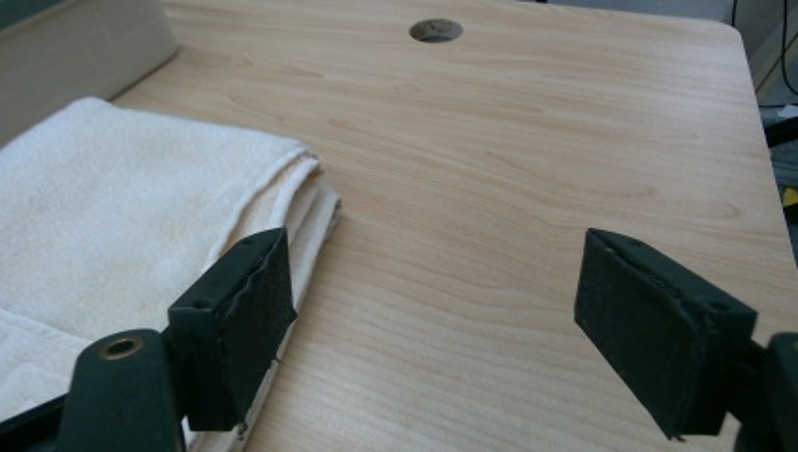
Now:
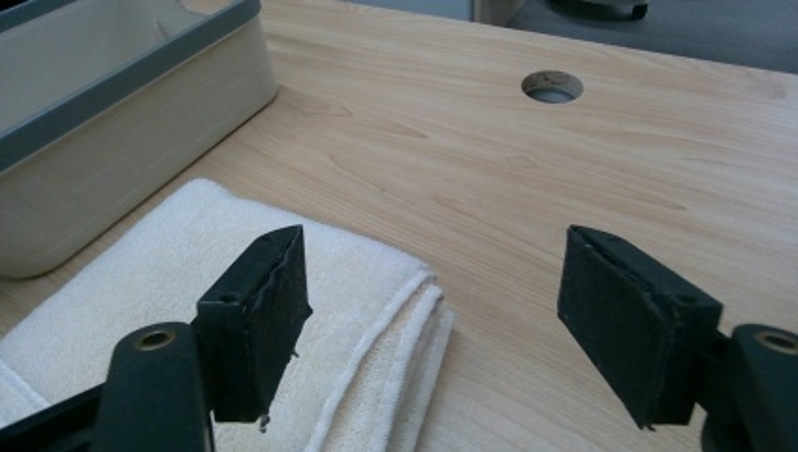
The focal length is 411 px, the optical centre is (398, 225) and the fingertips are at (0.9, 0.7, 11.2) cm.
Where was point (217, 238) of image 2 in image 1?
[105, 138]
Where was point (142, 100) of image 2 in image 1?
[21, 37]
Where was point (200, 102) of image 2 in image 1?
[91, 48]
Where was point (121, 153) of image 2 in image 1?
[2, 92]
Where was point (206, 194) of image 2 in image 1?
[93, 106]
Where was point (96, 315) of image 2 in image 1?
out of view
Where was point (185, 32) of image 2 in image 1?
out of view
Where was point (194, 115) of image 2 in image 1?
[86, 62]
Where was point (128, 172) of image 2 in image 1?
[14, 114]
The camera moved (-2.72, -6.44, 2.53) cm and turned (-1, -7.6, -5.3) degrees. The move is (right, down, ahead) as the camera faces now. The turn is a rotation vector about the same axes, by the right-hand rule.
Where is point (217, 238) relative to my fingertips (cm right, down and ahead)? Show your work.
Same point in image 1: (105, 138)
Lens distortion: small
With the camera's turn undone = (105, 138) rotated by (1, 7.6, 5.3) degrees = (188, 115)
Parallax in y = 115 - 238 = -123 px
Pixels from centre = 115 - 225 = -110 px
Depth = (focal length * move down - pixels from centre * move ahead) / parallax = (411 * (-6.44) - (-110) * 2.53) / (-123) = (-2646.84 - (-278.3)) / (-123) = -2368.54 / (-123) = 19.3 cm
Right of the camera = (x - centre x) * depth / focal length = (217 - 398) * 19.3 / 411 = -8.5 cm
Down from the camera = (y - centre y) * depth / focal length = (238 - 225) * 19.3 / 411 = 0.6 cm
Offset = (right, down, depth) - fingertips = (-8.5, 0.6, 19.3) - (0.9, 0.7, 11.2) = (-9.4, -0.1, 8.1) cm
If I closed now, would that point be between the fingertips? no
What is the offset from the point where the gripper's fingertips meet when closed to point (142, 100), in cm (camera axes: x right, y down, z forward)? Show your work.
Same point in image 1: (21, 37)
Lens distortion: small
With the camera's turn undone = (21, 37) rotated by (1, 7.6, 5.3) degrees = (125, 19)
Parallax in y = 19 - 100 = -81 px
Pixels from centre = 19 - 225 = -206 px
Depth = (focal length * move down - pixels from centre * move ahead) / parallax = (411 * (-6.44) - (-206) * 2.53) / (-81) = (-2646.84 - (-521.18)) / (-81) = -2125.66 / (-81) = 26.2 cm
Right of the camera: about -16.5 cm
Down from the camera: about -8.1 cm
Offset = (right, down, depth) - fingertips = (-16.5, -8.1, 26.2) - (0.9, 0.7, 11.2) = (-17.4, -8.8, 15.0) cm
If I closed now, would that point be between the fingertips? no
